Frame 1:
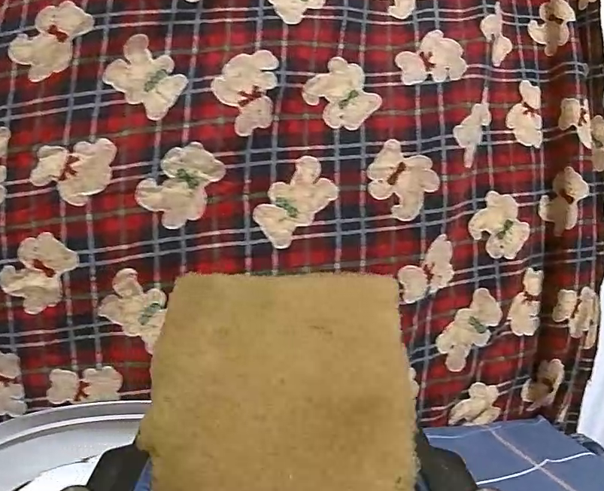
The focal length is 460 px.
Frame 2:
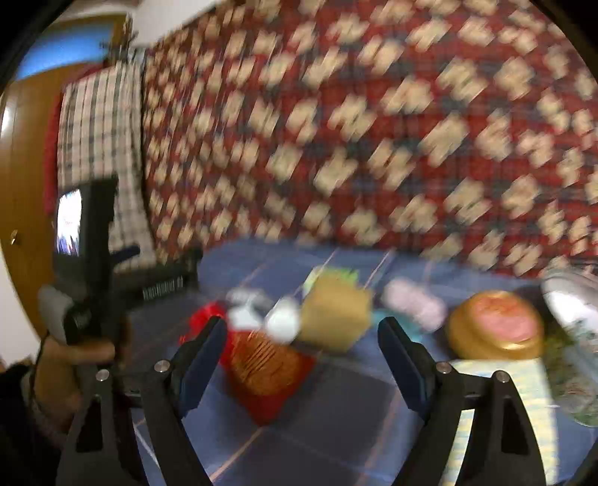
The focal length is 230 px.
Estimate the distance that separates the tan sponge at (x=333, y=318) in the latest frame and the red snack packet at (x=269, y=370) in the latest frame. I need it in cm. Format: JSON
{"result_cm": 7.0}
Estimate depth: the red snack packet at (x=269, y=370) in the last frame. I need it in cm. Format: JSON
{"result_cm": 17.1}
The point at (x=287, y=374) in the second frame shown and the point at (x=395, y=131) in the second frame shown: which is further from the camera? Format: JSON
{"result": "point at (x=395, y=131) in the second frame shown"}
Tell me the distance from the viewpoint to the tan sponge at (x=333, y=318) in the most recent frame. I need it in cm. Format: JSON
{"result_cm": 19.1}
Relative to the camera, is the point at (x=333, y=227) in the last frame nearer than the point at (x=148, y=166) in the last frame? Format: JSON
{"result": true}
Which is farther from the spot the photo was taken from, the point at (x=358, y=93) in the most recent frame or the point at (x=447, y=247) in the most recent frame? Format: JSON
{"result": "point at (x=447, y=247) in the most recent frame"}
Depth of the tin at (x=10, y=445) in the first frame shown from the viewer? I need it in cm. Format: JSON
{"result_cm": 24.7}
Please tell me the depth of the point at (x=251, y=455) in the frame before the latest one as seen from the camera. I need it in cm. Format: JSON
{"result_cm": 8.2}
